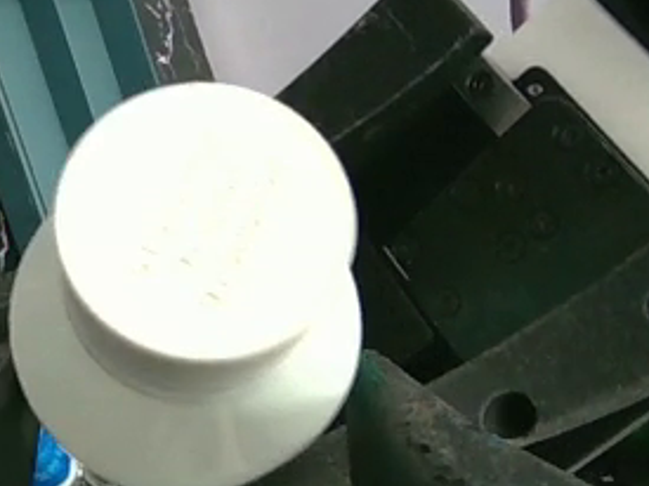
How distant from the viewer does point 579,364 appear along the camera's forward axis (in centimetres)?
16.5

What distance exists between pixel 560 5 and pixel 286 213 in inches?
5.46

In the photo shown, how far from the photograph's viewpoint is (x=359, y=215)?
210 millimetres

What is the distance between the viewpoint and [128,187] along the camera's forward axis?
91 millimetres

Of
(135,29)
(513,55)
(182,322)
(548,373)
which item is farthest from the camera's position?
(135,29)

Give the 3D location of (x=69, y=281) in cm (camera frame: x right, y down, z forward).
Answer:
(-2.5, 0.4, 8.8)

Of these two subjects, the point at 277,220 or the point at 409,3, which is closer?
the point at 277,220

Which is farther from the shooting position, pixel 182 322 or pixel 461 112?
pixel 461 112

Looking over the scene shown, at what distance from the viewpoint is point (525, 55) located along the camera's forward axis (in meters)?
0.211

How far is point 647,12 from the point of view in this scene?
0.632 ft

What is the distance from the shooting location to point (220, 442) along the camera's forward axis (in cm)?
10.9

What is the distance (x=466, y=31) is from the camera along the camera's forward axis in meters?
0.190

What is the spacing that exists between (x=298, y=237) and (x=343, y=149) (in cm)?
10.2

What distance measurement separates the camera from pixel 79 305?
0.091 metres

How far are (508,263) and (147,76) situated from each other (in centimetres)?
44.1

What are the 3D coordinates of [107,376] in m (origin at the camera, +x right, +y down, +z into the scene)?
(-0.025, 0.016, 0.105)

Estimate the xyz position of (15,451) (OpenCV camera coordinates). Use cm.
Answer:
(-4.4, 3.0, 12.7)

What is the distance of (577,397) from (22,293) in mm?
96

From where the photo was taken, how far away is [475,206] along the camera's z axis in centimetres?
19.8

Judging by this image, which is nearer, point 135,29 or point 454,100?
point 454,100

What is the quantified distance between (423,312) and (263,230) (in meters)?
0.112

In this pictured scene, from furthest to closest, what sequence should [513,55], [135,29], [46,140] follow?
1. [135,29]
2. [46,140]
3. [513,55]
